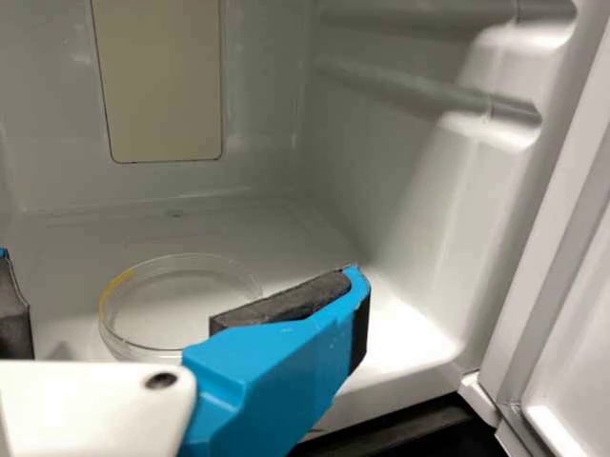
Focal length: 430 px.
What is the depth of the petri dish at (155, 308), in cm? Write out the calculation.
Actual size: about 10.0 cm
Opposite edges: (110, 350), (223, 258)
Apparent size = sqrt((223 - 110)^2 + (350 - 258)^2) = 146 px
Depth = focal length * actual size / apparent size = 430 * 10.0 / 146 = 29.5 cm
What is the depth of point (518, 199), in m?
0.22
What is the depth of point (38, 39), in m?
0.34
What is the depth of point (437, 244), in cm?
27.3
